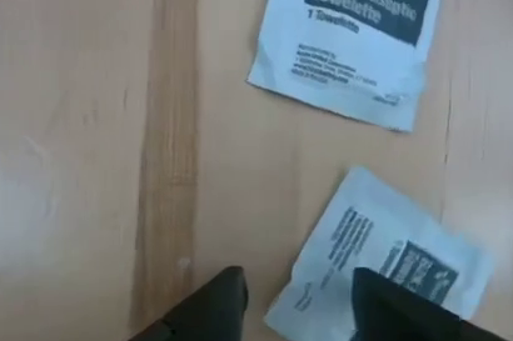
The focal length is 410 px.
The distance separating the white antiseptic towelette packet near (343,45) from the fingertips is 0.065 metres.
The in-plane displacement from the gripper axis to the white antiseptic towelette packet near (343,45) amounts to 0.011 metres right and 0.062 metres up.
